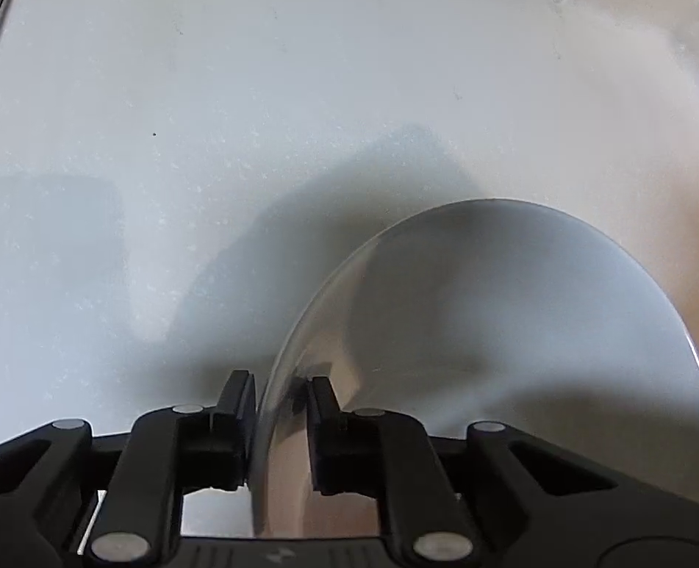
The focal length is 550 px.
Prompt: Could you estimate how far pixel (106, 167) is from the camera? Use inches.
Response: It's roughly 7.7 inches from the lens.

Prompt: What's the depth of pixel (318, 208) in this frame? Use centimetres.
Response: Looks like 21.7 centimetres.

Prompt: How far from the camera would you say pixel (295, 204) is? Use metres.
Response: 0.214 metres, roughly.

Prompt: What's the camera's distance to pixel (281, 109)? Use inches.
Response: I'd say 9.0 inches.

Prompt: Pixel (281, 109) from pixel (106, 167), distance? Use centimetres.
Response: 7.9 centimetres

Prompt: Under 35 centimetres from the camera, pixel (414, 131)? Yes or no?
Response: Yes

